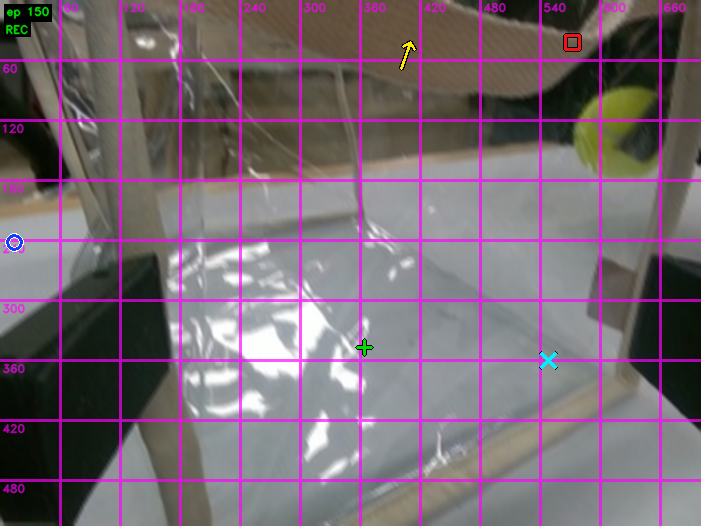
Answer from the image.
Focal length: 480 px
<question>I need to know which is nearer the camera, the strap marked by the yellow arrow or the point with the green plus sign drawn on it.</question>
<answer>the strap marked by the yellow arrow</answer>
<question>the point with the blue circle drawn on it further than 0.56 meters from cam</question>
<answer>no</answer>
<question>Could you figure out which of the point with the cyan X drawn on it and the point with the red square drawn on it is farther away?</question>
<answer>the point with the cyan X drawn on it</answer>
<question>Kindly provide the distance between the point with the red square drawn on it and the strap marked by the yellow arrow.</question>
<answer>0.043 meters</answer>
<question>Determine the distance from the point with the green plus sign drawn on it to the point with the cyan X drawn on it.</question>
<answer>0.095 meters</answer>
